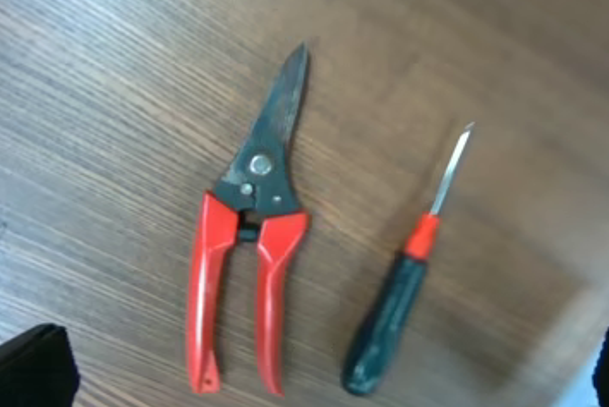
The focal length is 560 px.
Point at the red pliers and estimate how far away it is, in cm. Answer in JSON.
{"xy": [254, 212], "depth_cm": 26.9}
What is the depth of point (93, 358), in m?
0.27
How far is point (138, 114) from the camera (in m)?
0.26
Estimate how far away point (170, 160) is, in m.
0.27
